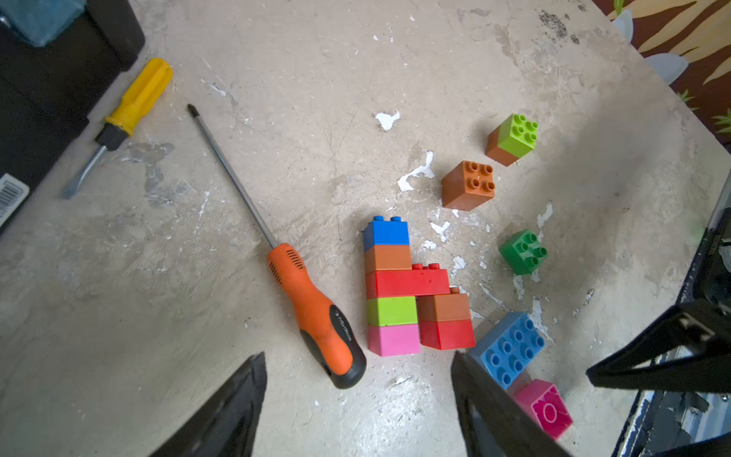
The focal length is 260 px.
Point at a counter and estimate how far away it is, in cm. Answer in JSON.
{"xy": [198, 276], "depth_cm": 19.6}
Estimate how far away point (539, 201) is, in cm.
30.8
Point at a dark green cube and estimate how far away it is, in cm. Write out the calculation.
Location: (523, 250)
Edges: (508, 264), (539, 241)
Span in the image = sqrt((539 - 508)^2 + (264 - 241)^2) = 39 px
True span ≈ 3.8 cm
Distance from the camera = focal length * true span / span in the image = 260 * 3.8 / 39 = 25.3 cm
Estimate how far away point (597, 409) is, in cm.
25.0
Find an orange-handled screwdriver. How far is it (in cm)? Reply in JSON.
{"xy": [316, 312], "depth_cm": 18.2}
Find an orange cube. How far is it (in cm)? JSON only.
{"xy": [468, 184], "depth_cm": 23.6}
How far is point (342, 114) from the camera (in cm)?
27.1
